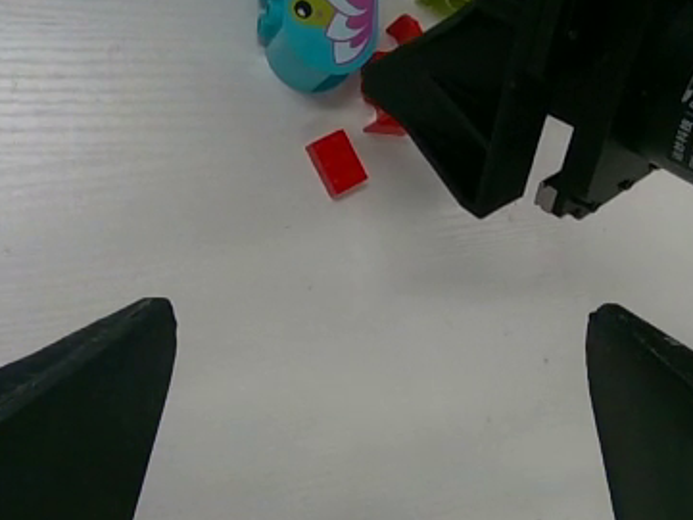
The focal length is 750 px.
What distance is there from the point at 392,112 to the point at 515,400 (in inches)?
5.96

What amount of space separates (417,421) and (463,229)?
0.086 metres

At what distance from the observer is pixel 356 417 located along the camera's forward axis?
0.315m

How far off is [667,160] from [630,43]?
3.6 centimetres

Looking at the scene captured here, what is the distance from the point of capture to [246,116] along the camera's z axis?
1.003ft

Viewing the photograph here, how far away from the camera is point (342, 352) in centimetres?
31.4

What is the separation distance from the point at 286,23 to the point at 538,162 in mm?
136

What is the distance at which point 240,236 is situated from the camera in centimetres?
30.3

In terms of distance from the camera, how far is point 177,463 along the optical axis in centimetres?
29.2

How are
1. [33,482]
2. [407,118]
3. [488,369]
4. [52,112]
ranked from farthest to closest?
1. [488,369]
2. [52,112]
3. [407,118]
4. [33,482]

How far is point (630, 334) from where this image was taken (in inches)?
4.73

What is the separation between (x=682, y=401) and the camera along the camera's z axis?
0.095m

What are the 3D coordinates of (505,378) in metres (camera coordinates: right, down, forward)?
(0.072, 0.054, 0.337)

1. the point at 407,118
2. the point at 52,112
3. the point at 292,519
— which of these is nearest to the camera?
the point at 407,118

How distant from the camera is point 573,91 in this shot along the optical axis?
0.199m

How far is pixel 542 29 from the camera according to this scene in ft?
0.604

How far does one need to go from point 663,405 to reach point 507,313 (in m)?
0.238

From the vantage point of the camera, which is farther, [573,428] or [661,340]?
[573,428]

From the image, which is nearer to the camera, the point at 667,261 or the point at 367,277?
the point at 367,277

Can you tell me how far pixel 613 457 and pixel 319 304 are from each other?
19.3 centimetres

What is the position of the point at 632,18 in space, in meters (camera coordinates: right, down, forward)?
(0.069, -0.059, 0.175)

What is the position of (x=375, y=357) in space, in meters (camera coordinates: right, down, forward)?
(0.013, 0.041, 0.318)

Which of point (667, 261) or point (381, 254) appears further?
point (667, 261)
